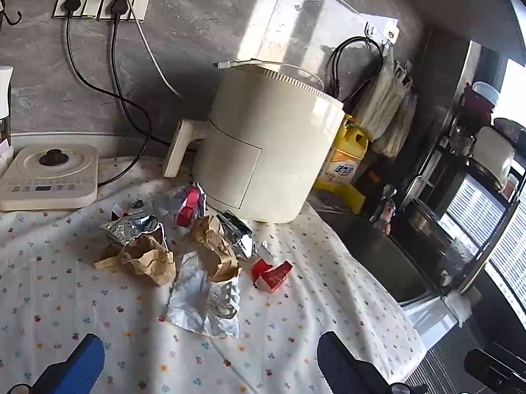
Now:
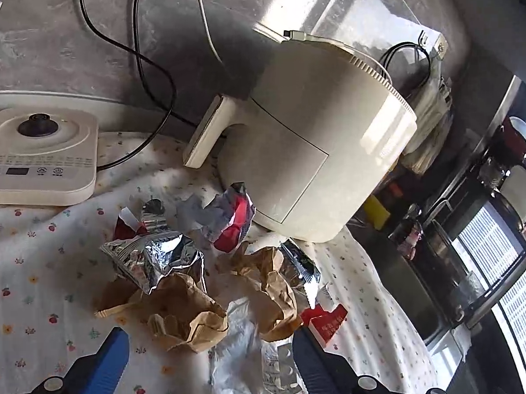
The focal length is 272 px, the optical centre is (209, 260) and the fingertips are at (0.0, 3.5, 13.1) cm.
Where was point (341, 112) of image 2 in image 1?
[265, 115]
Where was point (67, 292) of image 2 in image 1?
[78, 256]
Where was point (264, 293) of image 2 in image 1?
[207, 247]
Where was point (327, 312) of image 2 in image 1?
[273, 266]
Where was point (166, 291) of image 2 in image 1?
[140, 249]
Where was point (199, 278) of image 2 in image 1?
[161, 240]
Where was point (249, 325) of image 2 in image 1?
[200, 271]
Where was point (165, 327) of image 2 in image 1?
[136, 266]
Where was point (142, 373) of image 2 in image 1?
[123, 300]
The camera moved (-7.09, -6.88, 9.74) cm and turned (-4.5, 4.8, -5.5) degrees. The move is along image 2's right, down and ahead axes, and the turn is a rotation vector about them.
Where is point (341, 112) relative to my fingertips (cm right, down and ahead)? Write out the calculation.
Same point in image 1: (265, 115)
Lens distortion: too large to triangulate
Depth by eye ≈ 23.6 cm
Right of the camera ≈ 14.3 cm
Down from the camera ≈ -16.0 cm
Offset = (right, down, depth) - fingertips = (14.3, -16.0, 23.6) - (0.0, 3.5, 13.1) = (14.3, -19.5, 10.5) cm
Between the fingers? no
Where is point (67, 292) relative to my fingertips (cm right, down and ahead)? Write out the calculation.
Same point in image 1: (78, 256)
Lens distortion: too large to triangulate
Depth by eye ≈ 18.9 cm
Right of the camera ≈ -10.9 cm
Down from the camera ≈ 2.5 cm
Offset = (right, down, depth) - fingertips = (-10.9, 2.5, 18.9) - (0.0, 3.5, 13.1) = (-10.9, -1.0, 5.8) cm
Between the fingers? no
